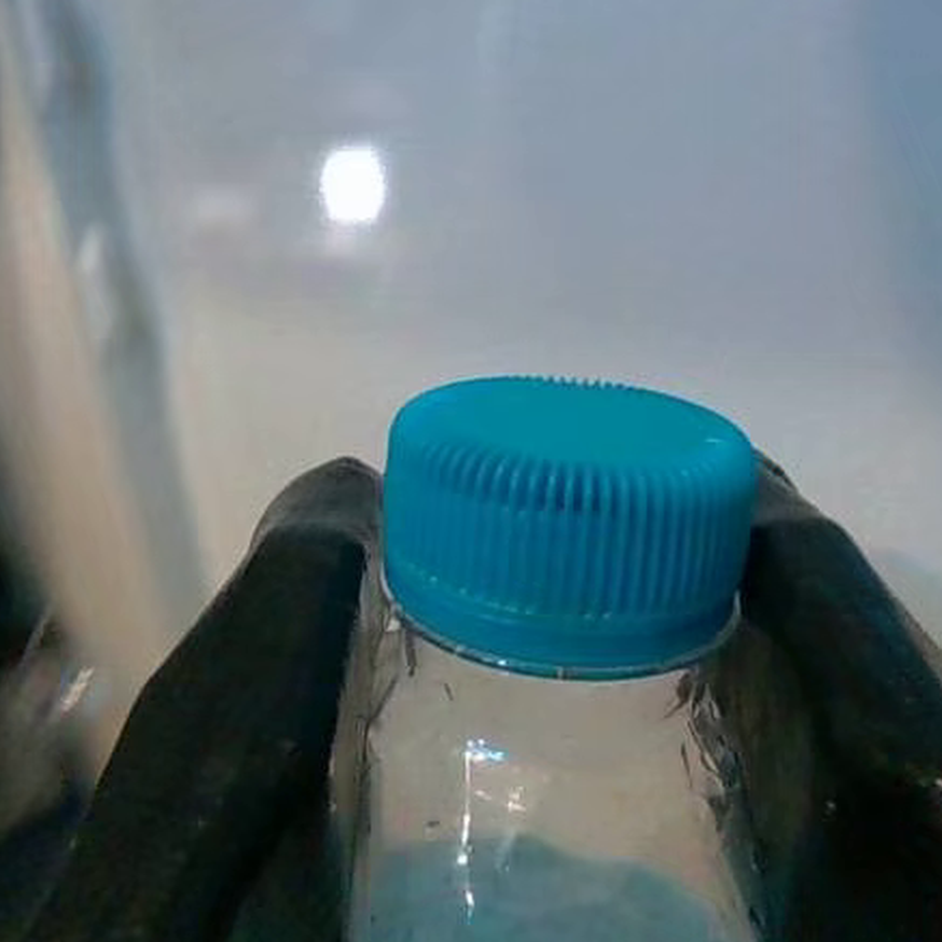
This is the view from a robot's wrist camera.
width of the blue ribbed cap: 29 mm
